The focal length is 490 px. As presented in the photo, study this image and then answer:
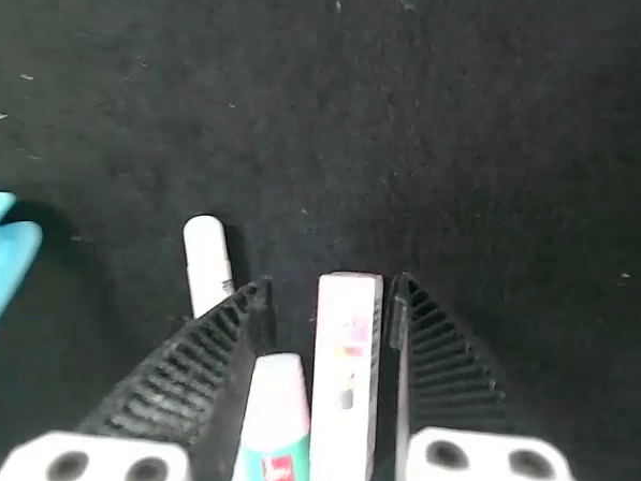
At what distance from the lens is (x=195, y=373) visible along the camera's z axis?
3.81 inches

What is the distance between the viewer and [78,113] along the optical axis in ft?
0.604

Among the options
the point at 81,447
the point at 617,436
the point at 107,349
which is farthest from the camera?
the point at 107,349

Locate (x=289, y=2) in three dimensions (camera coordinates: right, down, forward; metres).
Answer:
(-0.010, -0.078, 0.159)

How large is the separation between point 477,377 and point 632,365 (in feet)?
0.218

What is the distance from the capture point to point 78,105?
184 millimetres

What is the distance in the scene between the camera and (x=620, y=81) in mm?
134

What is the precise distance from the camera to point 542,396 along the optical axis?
141 millimetres

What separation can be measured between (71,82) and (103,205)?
0.163ft

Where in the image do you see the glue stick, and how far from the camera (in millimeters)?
(274, 434), 146 millimeters

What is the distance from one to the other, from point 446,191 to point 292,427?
85 millimetres

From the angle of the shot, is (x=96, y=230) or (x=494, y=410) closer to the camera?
(x=494, y=410)

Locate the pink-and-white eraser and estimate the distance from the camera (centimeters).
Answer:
(346,375), 14.0 centimeters

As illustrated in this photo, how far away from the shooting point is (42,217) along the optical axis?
19.0cm

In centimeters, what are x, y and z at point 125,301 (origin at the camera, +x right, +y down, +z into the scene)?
(-7.2, 2.2, 18.0)

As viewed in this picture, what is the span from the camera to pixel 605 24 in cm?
13.4

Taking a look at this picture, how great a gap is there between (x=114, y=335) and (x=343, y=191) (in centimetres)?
10.2

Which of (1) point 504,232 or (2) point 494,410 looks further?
(1) point 504,232

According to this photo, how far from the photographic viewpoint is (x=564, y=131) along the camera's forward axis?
13.8cm
